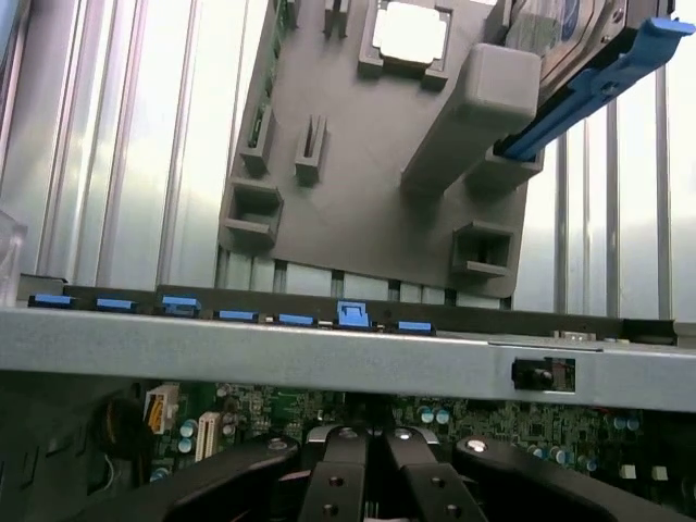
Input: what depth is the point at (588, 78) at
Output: 7.1 in.
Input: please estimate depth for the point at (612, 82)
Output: 7.0 in.
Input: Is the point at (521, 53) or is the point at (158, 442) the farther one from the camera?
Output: The point at (158, 442).
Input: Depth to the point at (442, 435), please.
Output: 10.6 in.
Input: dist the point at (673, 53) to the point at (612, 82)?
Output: 1.0 in.
